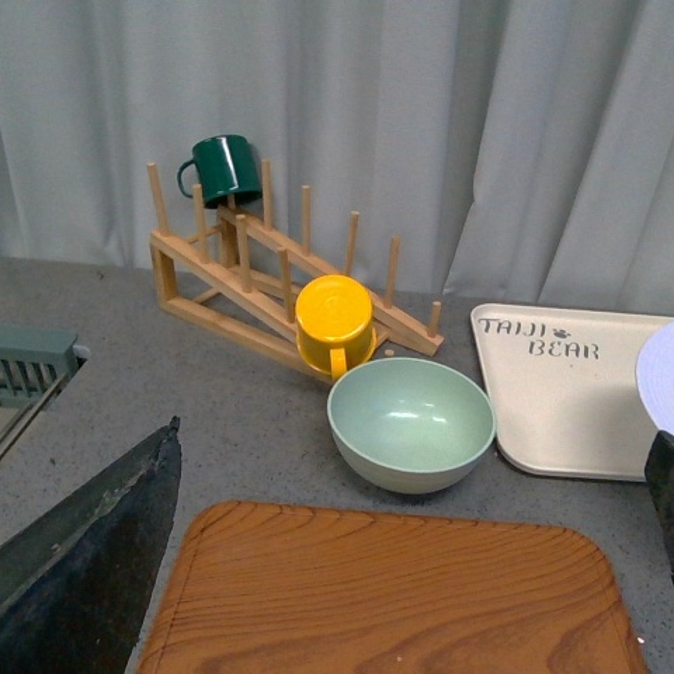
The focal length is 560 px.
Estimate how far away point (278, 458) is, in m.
0.482
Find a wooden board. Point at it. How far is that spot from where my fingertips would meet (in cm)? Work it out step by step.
Where the fingertips would meet: pixel (414, 447), depth ≈ 10.2 cm
Wooden board: pixel (281, 589), depth ≈ 37.0 cm
Ahead = object depth - fingertip depth = 37.0 - 10.2 = 26.8 cm
Right of the fingertips ≈ -6.0 cm
Down from the fingertips ≈ 14.3 cm
Straight-line distance = √(ahead² + right² + down²) = √(26.8² + (-6.0)² + 14.3²) = 31.0 cm
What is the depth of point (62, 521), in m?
0.073
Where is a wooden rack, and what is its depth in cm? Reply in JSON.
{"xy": [219, 270], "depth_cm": 59.5}
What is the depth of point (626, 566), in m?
0.414
